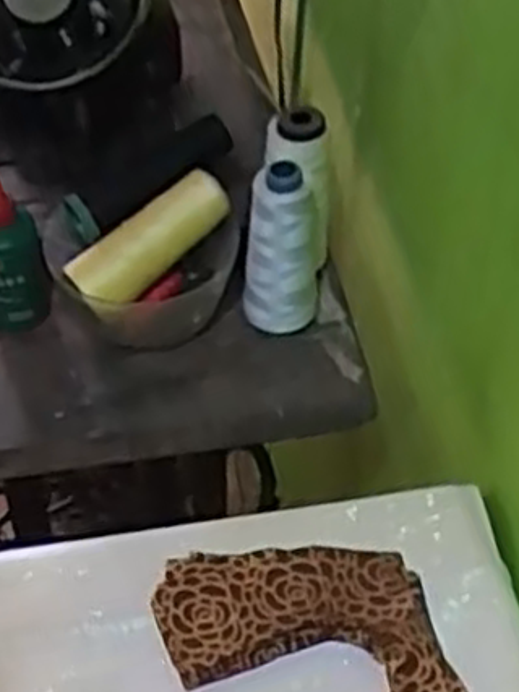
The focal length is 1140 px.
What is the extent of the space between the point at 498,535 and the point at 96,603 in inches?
9.03

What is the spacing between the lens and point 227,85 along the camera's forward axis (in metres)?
0.867

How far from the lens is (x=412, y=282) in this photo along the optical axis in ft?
2.611

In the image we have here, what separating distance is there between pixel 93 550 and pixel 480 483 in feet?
0.743

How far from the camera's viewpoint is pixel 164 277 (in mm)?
751

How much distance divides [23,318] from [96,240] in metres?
0.072

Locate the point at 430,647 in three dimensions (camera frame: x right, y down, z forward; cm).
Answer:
(8.6, 15.1, 56.1)

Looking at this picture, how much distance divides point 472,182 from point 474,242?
3.4cm

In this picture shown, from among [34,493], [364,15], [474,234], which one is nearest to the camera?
[474,234]

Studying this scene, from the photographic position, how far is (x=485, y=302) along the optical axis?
66.6 cm

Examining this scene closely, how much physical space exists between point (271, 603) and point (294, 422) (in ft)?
0.523

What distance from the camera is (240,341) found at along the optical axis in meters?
0.765

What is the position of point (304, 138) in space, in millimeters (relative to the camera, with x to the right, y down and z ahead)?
(26, -124, 723)

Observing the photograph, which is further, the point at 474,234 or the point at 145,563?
the point at 474,234

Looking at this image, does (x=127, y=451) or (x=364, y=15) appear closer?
(x=127, y=451)

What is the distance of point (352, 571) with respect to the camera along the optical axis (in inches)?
23.17

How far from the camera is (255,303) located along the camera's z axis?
744 millimetres

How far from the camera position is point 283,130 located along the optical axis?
727mm

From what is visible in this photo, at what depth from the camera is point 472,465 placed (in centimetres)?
68.2

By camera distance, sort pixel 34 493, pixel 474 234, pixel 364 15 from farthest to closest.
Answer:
pixel 34 493
pixel 364 15
pixel 474 234

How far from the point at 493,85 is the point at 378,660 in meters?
0.304

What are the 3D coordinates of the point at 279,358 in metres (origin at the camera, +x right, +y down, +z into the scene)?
(0.013, 0.010, 0.749)

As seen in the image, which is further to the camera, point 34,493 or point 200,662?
point 34,493
